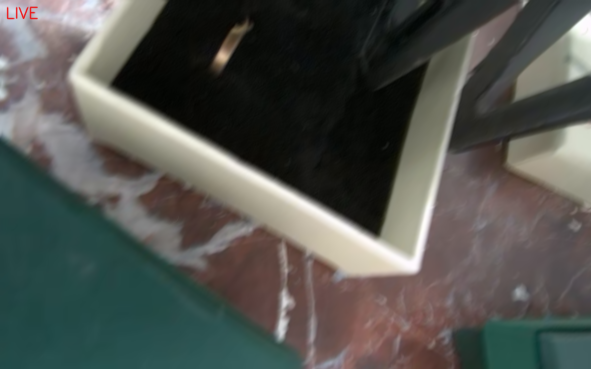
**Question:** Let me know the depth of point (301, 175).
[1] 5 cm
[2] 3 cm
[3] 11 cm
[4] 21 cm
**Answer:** 3

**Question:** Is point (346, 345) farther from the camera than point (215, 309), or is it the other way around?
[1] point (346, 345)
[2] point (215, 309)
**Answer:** 1

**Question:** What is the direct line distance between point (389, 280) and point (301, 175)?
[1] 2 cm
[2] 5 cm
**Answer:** 2

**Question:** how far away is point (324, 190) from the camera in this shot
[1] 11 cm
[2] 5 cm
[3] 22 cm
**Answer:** 1

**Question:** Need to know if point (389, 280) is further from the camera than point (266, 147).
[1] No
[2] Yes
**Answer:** 2

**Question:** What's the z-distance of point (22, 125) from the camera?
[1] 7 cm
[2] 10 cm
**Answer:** 2

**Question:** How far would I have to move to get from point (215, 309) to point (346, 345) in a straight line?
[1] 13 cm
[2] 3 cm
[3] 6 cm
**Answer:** 3

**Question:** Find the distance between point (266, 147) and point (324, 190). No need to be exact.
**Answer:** 2 cm

